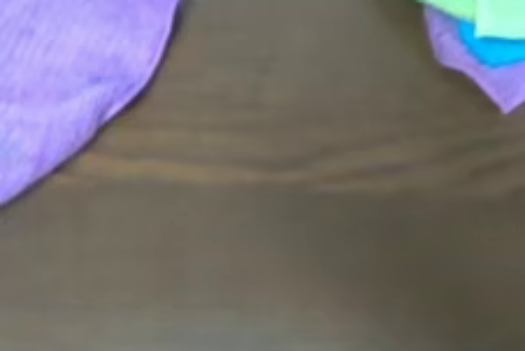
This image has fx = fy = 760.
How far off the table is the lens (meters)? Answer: Approx. 0.433 m
